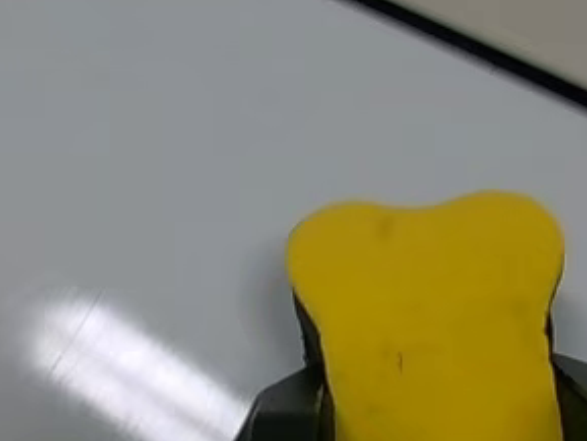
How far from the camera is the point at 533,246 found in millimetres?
103

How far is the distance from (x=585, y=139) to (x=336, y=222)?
45 mm

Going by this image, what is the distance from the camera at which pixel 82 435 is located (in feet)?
0.365

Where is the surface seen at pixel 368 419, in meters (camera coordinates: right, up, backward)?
(0.009, -0.023, -0.089)

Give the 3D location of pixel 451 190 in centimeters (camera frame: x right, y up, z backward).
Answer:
(2.4, 0.4, -12.0)

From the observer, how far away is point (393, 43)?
138 mm

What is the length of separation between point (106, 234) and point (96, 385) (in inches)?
0.95

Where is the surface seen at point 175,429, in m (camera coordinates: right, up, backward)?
(-0.016, -0.029, -0.111)

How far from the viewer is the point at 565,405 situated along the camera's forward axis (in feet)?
0.283

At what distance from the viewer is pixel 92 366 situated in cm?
11.6

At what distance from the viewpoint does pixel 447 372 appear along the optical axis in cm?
9.1

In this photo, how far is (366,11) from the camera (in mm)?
143

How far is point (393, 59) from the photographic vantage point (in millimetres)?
135

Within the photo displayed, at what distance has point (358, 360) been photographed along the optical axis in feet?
0.307
